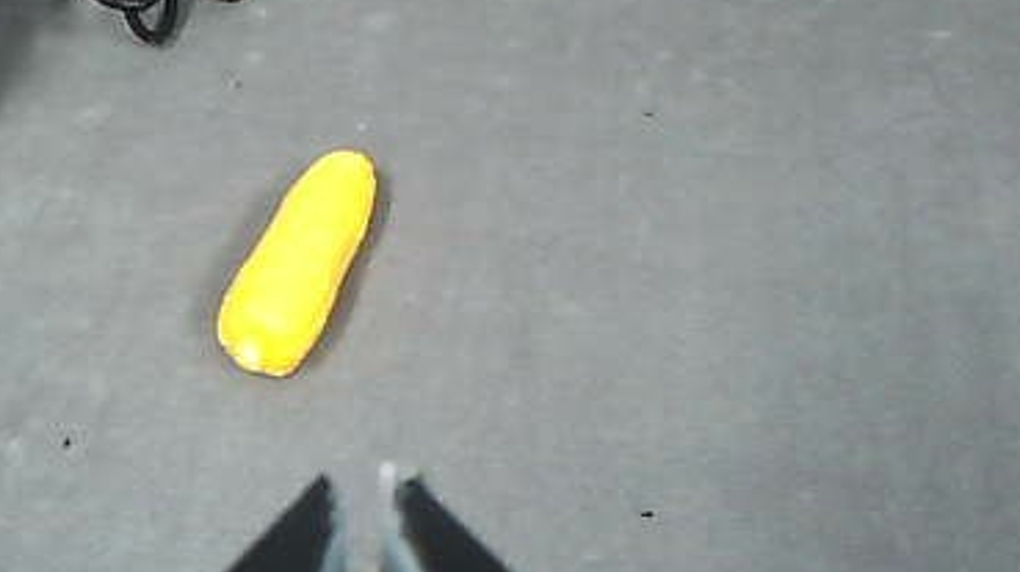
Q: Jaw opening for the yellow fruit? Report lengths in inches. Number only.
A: 1.8
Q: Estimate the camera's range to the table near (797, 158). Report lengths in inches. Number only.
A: 25.3
